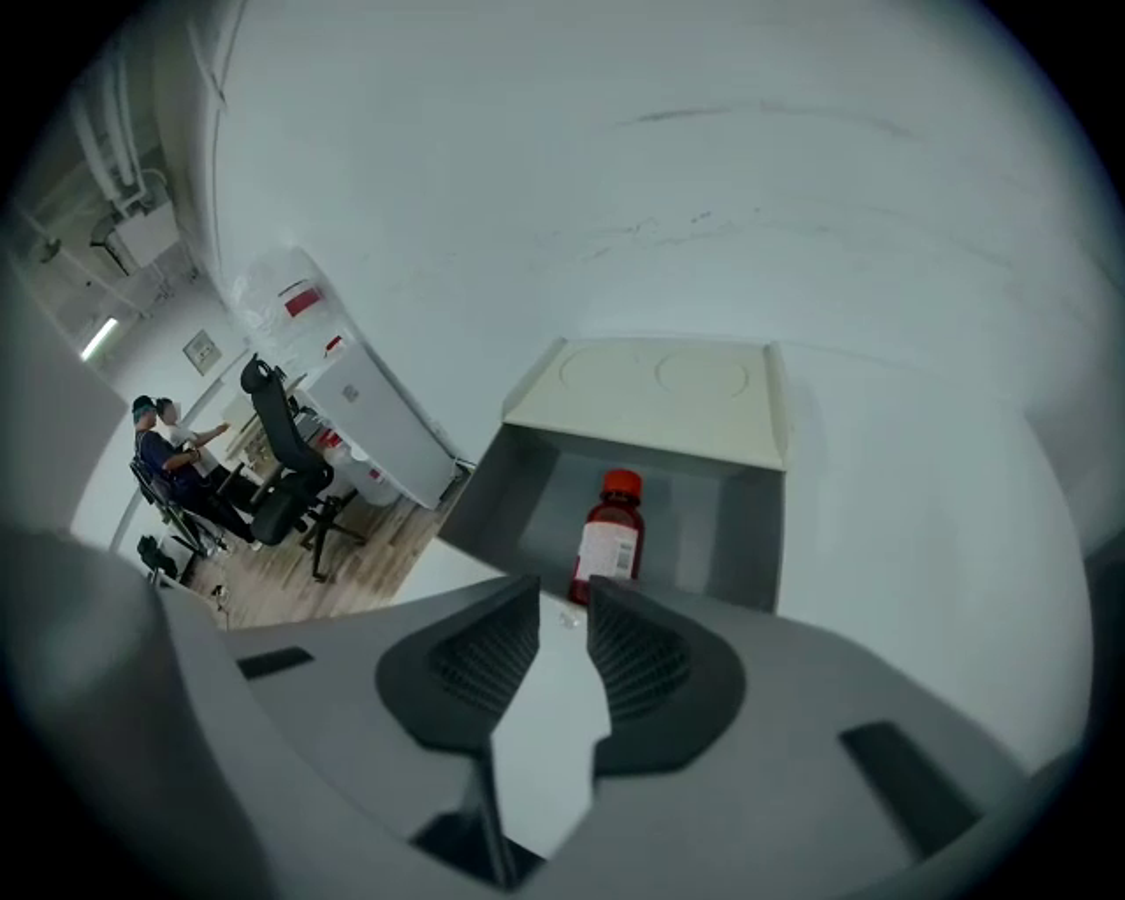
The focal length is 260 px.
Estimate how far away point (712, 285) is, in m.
0.286
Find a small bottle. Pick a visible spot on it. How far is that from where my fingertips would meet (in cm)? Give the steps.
Where the fingertips would meet: at (545, 570), depth ~ 10.7 cm
Small bottle: at (616, 526), depth ~ 18.6 cm
Ahead = object depth - fingertip depth = 18.6 - 10.7 = 7.9 cm
Right of the fingertips ~ 4.6 cm
Down from the fingertips ~ 0.5 cm
Straight-line distance = sqrt(ahead**2 + right**2 + down**2) = sqrt(7.9**2 + 4.6**2 + 0.5**2) = 9.2 cm
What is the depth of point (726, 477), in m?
0.222
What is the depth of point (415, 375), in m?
0.835
